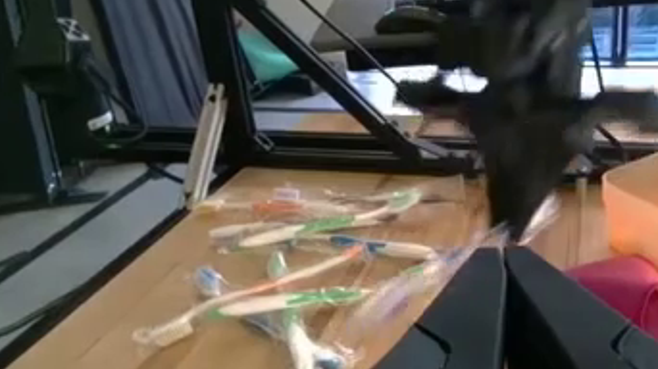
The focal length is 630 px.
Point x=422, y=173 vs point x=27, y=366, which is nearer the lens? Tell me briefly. Between point x=422, y=173 and point x=27, y=366, the one more in the foreground is point x=27, y=366.
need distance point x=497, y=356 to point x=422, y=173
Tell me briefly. The direct distance between point x=497, y=356 and point x=422, y=173 works out to 65.1 centimeters.
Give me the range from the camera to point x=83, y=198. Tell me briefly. The camera is separated from point x=83, y=198 by 297.5 centimeters.
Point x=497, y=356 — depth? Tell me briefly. The z-distance from the camera to point x=497, y=356 is 6.5 centimeters.
